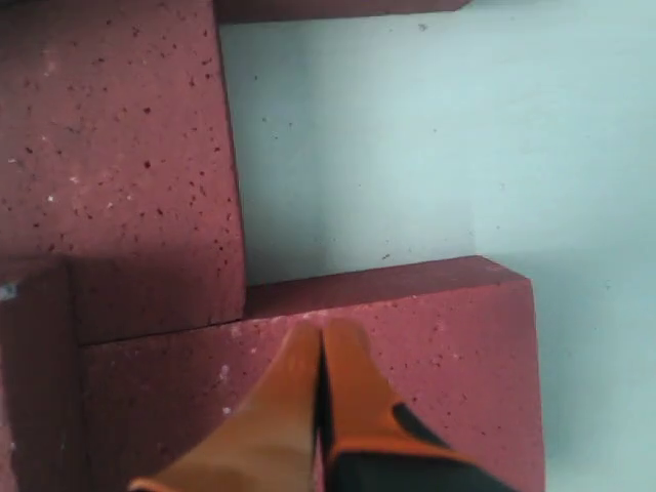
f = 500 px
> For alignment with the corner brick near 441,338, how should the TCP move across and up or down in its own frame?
You'd move 4.6cm to the right and 4.1cm down.
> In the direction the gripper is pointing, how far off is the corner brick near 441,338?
Something like 7.1cm.
